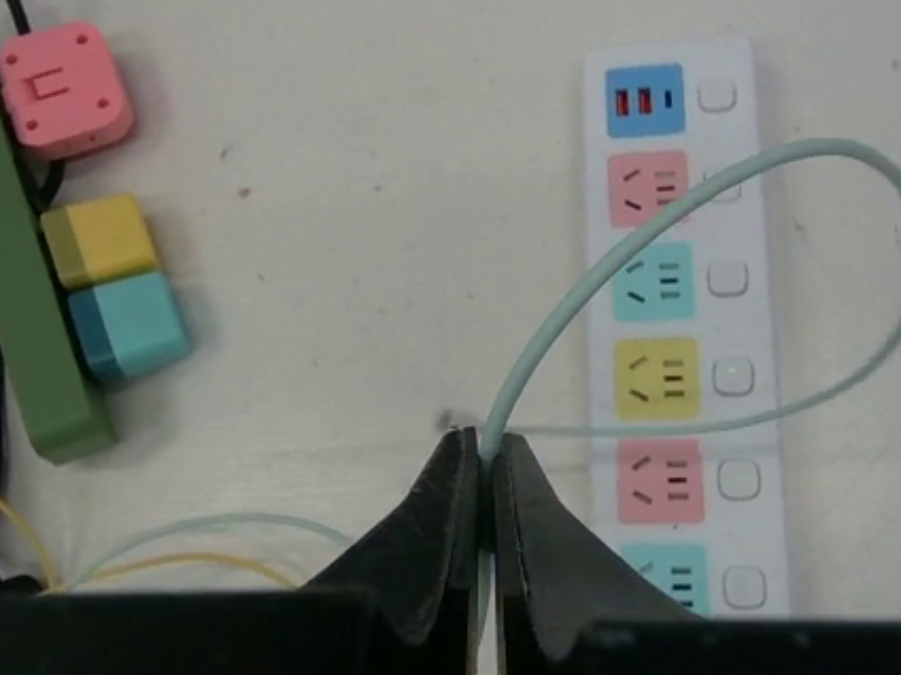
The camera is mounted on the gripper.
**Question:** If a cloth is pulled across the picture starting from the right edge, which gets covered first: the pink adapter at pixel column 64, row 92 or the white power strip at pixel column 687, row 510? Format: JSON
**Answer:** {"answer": "the white power strip"}

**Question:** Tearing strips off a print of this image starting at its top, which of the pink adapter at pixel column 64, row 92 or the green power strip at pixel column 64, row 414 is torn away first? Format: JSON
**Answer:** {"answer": "the pink adapter"}

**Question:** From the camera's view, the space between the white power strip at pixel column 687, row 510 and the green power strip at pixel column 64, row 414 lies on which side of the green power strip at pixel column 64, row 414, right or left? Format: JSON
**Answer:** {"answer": "right"}

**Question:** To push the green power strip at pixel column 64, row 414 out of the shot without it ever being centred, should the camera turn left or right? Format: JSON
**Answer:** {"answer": "right"}

